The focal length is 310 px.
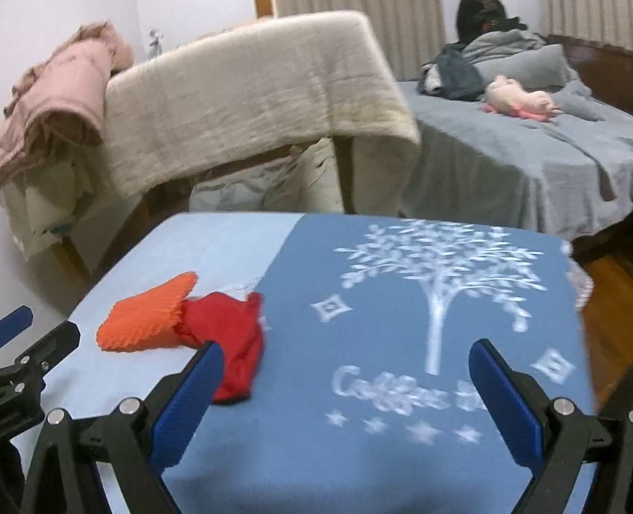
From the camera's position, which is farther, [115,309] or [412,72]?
[412,72]

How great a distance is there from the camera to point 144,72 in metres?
0.45

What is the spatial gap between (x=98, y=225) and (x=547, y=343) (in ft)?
5.51

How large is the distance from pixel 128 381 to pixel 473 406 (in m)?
0.28

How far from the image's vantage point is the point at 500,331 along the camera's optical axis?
198 mm

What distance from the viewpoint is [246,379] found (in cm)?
19.3

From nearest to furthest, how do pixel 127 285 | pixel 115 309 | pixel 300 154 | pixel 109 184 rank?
pixel 115 309
pixel 127 285
pixel 109 184
pixel 300 154

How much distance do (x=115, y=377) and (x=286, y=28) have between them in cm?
60.6

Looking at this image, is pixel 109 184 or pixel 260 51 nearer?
pixel 260 51

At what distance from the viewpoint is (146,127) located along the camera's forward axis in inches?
20.37

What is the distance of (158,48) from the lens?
67.90 inches

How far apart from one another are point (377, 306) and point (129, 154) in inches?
23.79

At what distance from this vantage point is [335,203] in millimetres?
1461

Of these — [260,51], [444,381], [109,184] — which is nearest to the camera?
[444,381]

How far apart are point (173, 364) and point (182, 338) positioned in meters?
0.03

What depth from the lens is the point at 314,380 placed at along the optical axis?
0.669ft

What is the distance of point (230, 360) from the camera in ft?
0.65

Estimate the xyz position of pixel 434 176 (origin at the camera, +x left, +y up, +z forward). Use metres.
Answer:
(-0.419, 0.291, 1.003)

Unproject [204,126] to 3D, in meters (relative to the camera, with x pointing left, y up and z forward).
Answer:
(0.230, 0.260, 0.542)

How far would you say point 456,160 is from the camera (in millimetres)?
836

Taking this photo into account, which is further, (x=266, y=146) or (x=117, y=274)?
(x=266, y=146)

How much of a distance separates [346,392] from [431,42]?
2899 mm

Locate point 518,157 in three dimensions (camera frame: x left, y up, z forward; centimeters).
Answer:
(-48.3, 24.6, 59.1)
